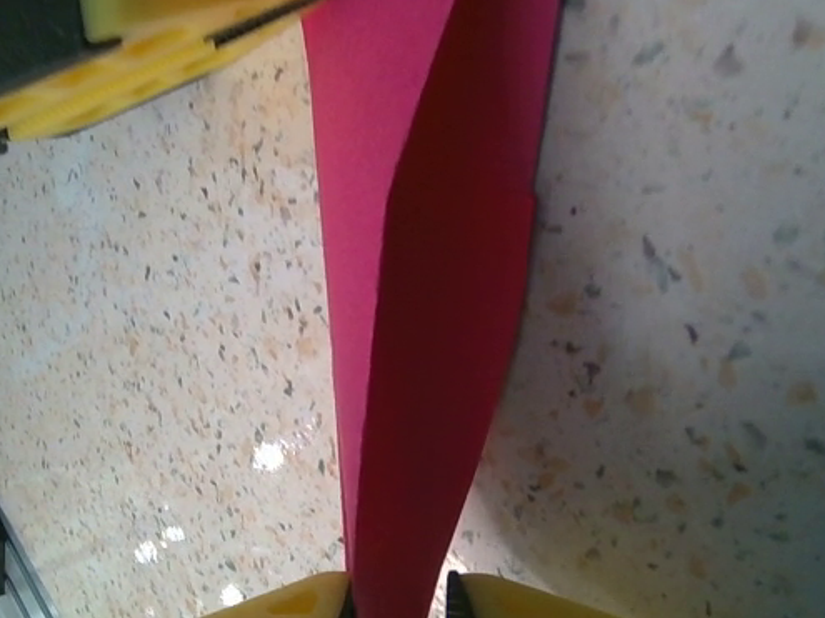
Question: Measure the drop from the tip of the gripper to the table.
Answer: 1.9 centimeters

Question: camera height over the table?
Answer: 8.0 centimeters

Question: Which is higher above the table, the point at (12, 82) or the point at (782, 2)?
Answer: the point at (12, 82)

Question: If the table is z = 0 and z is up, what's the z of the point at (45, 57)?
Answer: 4.7 centimeters

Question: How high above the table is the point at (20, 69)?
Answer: 4.9 centimeters

